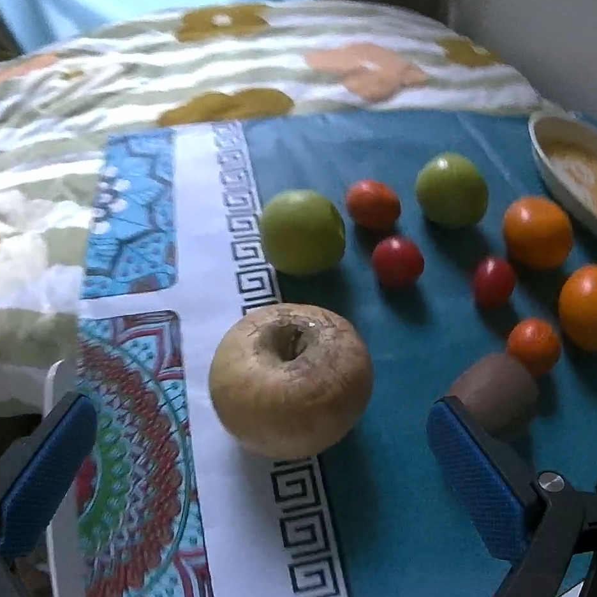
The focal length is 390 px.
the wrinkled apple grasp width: 3 inches.
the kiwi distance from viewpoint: 6 inches.
